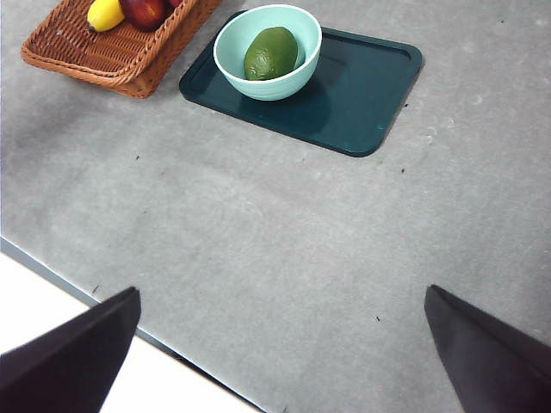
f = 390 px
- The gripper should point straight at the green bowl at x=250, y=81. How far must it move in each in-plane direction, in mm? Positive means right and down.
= [-34, -46]
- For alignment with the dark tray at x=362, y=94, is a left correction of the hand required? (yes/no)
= No
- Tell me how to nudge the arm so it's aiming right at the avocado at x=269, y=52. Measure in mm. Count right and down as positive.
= [-14, -74]
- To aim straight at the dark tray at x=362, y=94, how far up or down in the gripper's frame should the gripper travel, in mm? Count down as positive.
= -30
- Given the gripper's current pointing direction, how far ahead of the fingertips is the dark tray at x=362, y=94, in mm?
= 359
